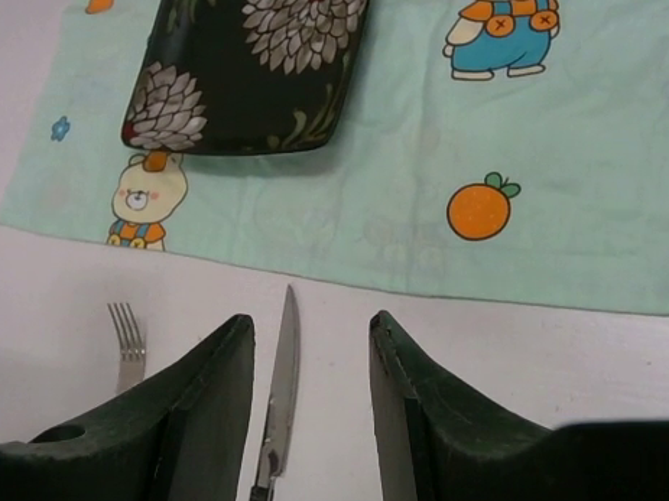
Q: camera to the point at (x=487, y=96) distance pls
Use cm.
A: 33.3cm.
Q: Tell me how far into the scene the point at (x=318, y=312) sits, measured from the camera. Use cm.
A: 34.9cm.
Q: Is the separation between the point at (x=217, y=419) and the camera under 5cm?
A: No.
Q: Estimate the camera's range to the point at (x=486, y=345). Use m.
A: 0.298m.
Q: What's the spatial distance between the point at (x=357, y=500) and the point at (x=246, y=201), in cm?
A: 20.5cm.
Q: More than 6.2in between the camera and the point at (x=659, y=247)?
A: Yes.
